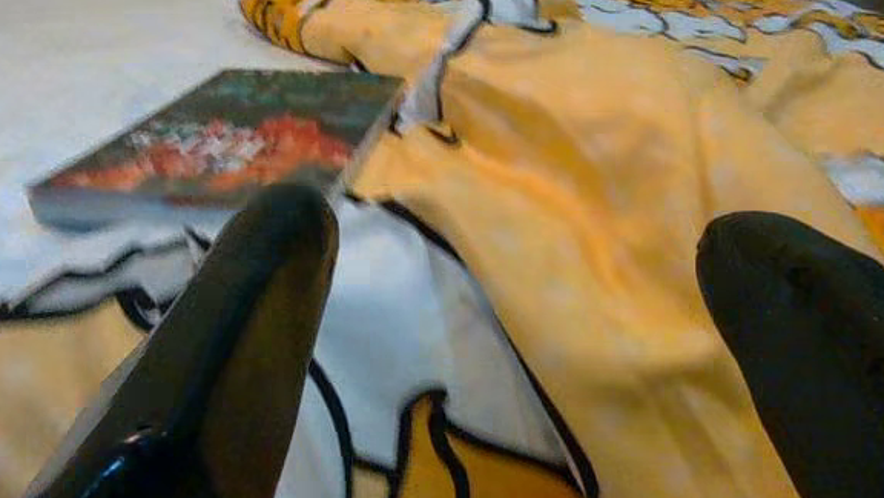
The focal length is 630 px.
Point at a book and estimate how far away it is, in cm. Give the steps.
Position in the image: (223, 143)
Edge pixels: (36, 217), (394, 80)
Span in the image = sqrt((394 - 36)^2 + (217 - 80)^2) = 383 px
Real span ≈ 22.8 cm
Distance = focal length * real span / span in the image = 630 * 22.8 / 383 = 37.5 cm
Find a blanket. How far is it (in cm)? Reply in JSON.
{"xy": [622, 169], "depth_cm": 26.1}
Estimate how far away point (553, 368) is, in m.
0.22
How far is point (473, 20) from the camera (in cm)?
36.2
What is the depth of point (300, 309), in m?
0.08
